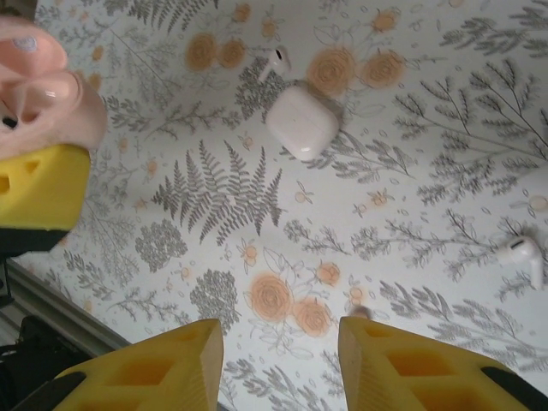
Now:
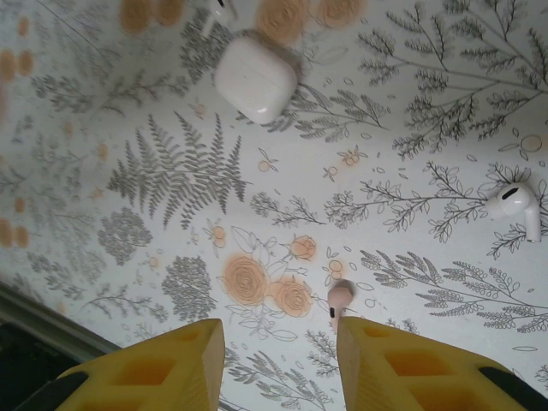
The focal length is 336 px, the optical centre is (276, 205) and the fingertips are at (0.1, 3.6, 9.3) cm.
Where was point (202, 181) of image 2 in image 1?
[241, 204]
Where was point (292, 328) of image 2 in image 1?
[309, 347]
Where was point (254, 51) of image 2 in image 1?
[304, 99]
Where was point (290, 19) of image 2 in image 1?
[337, 76]
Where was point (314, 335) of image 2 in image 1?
[330, 355]
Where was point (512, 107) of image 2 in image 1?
[523, 171]
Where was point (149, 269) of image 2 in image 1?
[180, 278]
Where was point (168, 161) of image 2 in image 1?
[212, 183]
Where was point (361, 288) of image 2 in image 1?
[378, 316]
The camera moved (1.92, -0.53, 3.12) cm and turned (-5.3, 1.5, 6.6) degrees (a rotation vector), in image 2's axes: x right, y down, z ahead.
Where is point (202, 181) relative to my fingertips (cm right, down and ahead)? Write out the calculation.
Same point in image 1: (241, 204)
Lens distortion: small
Without the rotation = (241, 204) rotated by (5.3, -1.5, -6.6) degrees = (230, 177)
Parallax in x = 230 - 202 = 28 px
Pixels from centre = 230 - 276 = -46 px
Depth = (focal length * move right - pixels from centre * move ahead) / parallax = (336 * 1.92 - (-46) * 3.12) / 28 = (645.12 - (-143.52)) / 28 = 788.64 / 28 = 28.2 cm
Right of the camera = (x - centre x) * depth / focal length = (202 - 276) * 28.2 / 336 = -6.2 cm
Down from the camera = (y - centre y) * depth / focal length = (181 - 205) * 28.2 / 336 = -2.0 cm
Offset = (right, down, depth) - fingertips = (-6.2, -2.0, 28.2) - (0.1, 3.6, 9.3) = (-6.3, -5.6, 18.9) cm
Would closing now pinch that exact spot? no
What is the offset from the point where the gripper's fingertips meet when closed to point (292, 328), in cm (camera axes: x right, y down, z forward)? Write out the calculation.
Same point in image 1: (309, 347)
Lens distortion: small
Without the rotation = (309, 347) rotated by (5.3, -1.5, -6.6) degrees = (313, 307)
Parallax in x = 313 - 292 = 21 px
Pixels from centre = 313 - 276 = 37 px
Depth = (focal length * move right - pixels from centre * move ahead) / parallax = (336 * 1.92 - 37 * 3.12) / 21 = (645.12 - 115.44) / 21 = 529.68 / 21 = 25.2 cm
Right of the camera = (x - centre x) * depth / focal length = (292 - 276) * 25.2 / 336 = 1.2 cm
Down from the camera = (y - centre y) * depth / focal length = (328 - 205) * 25.2 / 336 = 9.2 cm
Offset = (right, down, depth) - fingertips = (1.2, 9.2, 25.2) - (0.1, 3.6, 9.3) = (1.1, 5.6, 15.9) cm
Would closing now pinch that exact spot? no
